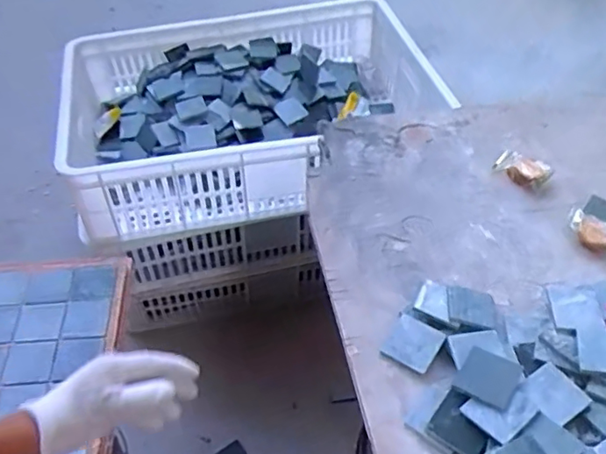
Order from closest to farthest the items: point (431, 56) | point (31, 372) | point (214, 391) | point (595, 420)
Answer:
point (595, 420)
point (31, 372)
point (214, 391)
point (431, 56)

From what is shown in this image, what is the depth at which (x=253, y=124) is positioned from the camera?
1011 millimetres

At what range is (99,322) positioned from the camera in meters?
0.677

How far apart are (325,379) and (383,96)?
56.5cm

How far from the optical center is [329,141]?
2.567 feet

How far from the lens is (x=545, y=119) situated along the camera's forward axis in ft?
2.695

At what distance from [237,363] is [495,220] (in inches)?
24.90

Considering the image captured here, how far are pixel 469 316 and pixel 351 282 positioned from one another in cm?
13.4

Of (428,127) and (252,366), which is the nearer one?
(428,127)

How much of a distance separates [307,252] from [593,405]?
642mm

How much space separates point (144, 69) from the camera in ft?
3.566

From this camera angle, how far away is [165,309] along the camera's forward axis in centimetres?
112.1

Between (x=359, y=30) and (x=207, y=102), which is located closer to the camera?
(x=207, y=102)

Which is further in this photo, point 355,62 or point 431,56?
point 431,56

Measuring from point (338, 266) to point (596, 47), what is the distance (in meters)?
1.589

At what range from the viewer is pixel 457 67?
1.660 meters

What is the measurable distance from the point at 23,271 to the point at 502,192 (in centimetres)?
60.9

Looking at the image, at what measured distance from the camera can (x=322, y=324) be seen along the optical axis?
3.869 ft

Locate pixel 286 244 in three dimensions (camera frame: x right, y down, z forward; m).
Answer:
(-0.031, 0.034, 1.078)

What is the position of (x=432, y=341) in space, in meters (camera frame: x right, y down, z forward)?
(0.133, 0.117, 0.585)

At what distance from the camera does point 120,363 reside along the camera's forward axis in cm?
47.9

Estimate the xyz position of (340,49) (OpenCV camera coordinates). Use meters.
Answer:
(0.075, -0.354, 1.153)

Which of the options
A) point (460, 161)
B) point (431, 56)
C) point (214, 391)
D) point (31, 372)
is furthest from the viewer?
point (431, 56)
